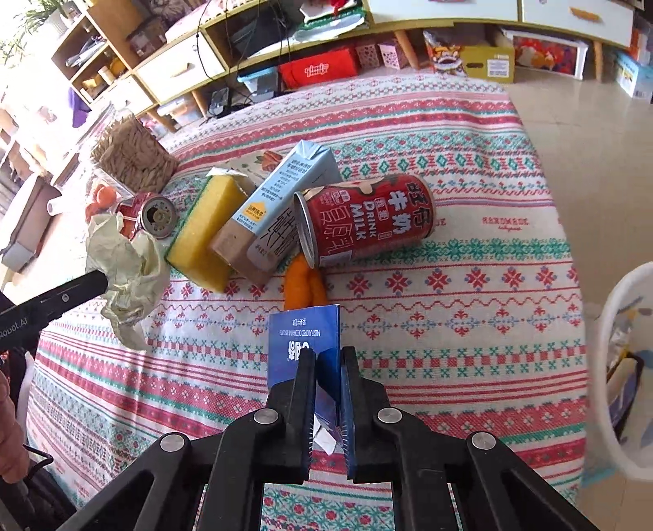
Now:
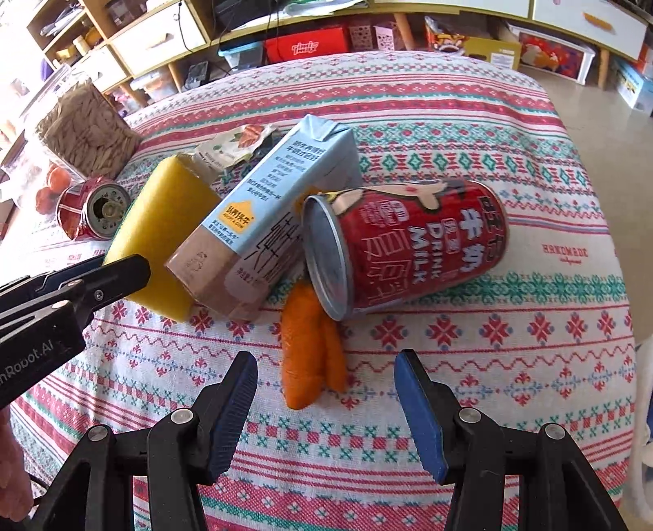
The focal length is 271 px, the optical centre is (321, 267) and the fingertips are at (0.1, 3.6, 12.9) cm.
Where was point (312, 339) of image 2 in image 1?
[302, 290]
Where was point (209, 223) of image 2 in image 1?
[236, 217]
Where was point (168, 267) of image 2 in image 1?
[211, 247]
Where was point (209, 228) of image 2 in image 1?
[237, 219]
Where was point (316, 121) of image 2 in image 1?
[306, 145]
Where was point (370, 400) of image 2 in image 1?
[344, 332]
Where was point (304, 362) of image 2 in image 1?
[296, 307]
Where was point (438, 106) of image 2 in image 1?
[407, 121]
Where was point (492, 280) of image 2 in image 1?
[436, 245]
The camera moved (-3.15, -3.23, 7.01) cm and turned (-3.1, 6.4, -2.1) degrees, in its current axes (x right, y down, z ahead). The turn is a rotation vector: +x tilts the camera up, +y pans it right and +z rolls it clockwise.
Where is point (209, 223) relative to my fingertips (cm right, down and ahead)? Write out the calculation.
In image 1: (236, 217)
Lens distortion: small
Without the rotation = (236, 217) rotated by (3.1, -6.4, 2.1) degrees = (202, 195)
Shift in y = 195 - 223 = -28 px
Pixels from centre = 195 - 267 = -72 px
Depth = (focal length × move down - pixels from centre × move ahead) / shift = (271 × (-3.23) - (-72) × 7.01) / (-28) = (-875.33 - (-504.72)) / (-28) = -370.61 / (-28) = 13.2 cm
Right of the camera ≈ -5.9 cm
Down from the camera ≈ -2.3 cm
Offset = (right, down, depth) - fingertips = (-5.9, -2.3, 13.2) - (0.1, 3.6, 12.9) = (-6.0, -5.9, 0.3) cm
If I closed now, would that point be between the fingertips? no
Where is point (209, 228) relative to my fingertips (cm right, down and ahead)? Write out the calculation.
In image 1: (237, 219)
Lens distortion: small
Without the rotation = (237, 219) rotated by (3.1, -6.4, 2.1) degrees = (203, 198)
Shift in y = 198 - 228 = -30 px
Pixels from centre = 198 - 267 = -69 px
Depth = (focal length × move down - pixels from centre × move ahead) / shift = (271 × (-3.23) - (-69) × 7.01) / (-30) = (-875.33 - (-483.69)) / (-30) = -391.64 / (-30) = 13.1 cm
Right of the camera ≈ -5.7 cm
Down from the camera ≈ -2.0 cm
Offset = (right, down, depth) - fingertips = (-5.7, -2.0, 13.1) - (0.1, 3.6, 12.9) = (-5.8, -5.6, 0.2) cm
If I closed now, would that point be between the fingertips? no
